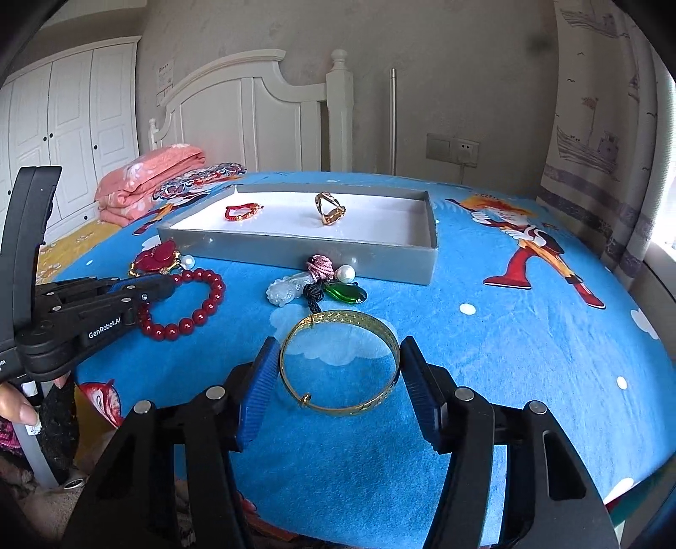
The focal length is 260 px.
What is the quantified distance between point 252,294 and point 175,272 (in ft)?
0.342

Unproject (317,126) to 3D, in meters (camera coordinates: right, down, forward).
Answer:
(-0.083, -0.556, 0.834)

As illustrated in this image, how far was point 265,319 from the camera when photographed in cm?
16.9

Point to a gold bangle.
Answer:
(338, 363)

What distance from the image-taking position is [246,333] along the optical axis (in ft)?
0.517

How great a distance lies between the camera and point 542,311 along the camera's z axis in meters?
0.163

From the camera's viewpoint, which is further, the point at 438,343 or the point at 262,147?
the point at 262,147

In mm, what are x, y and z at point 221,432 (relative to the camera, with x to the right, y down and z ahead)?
(-33, 42, 58)

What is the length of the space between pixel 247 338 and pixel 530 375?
6.99 inches

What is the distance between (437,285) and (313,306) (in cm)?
10.0

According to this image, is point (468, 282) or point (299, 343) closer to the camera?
point (299, 343)

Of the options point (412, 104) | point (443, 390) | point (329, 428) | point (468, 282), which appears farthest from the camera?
point (412, 104)

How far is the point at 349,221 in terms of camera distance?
0.299 m

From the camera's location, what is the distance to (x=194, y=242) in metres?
0.234

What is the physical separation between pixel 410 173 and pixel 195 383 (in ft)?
2.882

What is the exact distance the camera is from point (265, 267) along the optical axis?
224mm

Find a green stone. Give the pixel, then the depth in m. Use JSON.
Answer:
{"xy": [344, 292], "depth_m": 0.183}

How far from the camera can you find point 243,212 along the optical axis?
34.1 centimetres

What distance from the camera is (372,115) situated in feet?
2.535
